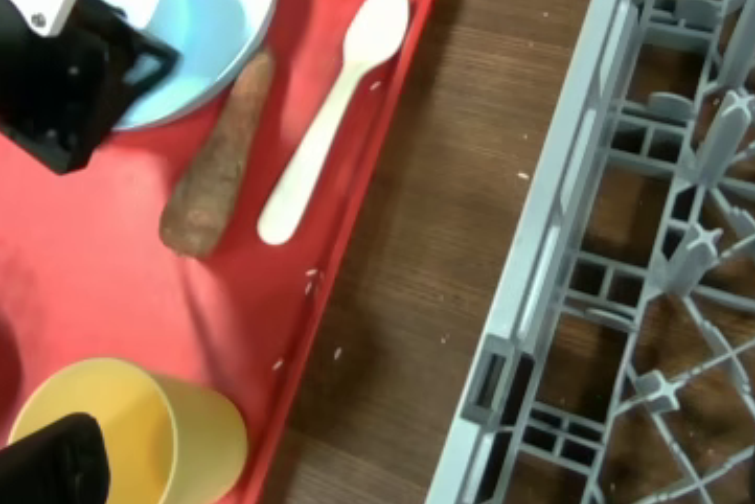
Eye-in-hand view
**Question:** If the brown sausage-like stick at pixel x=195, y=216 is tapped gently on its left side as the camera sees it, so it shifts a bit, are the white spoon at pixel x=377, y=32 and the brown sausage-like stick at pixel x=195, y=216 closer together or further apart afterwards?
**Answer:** closer together

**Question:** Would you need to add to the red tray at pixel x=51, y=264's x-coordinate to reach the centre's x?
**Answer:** yes

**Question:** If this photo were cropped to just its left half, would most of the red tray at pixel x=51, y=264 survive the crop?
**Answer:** yes

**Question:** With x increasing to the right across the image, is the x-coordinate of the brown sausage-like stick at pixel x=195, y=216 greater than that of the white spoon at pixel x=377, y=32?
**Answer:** no

